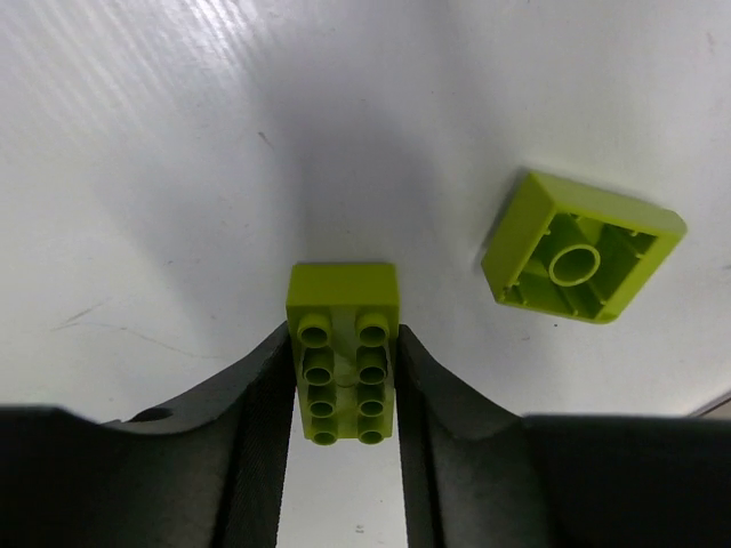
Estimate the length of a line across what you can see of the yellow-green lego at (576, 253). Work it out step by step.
True size ≈ 4.1 cm
Endpoints: (496, 231), (651, 274)
Apparent size = √((651 - 496)² + (274 - 231)²) = 161 px
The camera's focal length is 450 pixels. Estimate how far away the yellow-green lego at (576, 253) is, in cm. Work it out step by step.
Distance = focal length × true size / apparent size = 450 × 4.1 / 161 = 11.5 cm
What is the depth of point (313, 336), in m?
0.126
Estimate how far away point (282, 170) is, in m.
0.118
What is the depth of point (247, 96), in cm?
10.7
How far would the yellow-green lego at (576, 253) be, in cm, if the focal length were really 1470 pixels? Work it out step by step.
Distance = focal length × true size / apparent size = 1470 × 4.1 / 161 = 37.4 cm
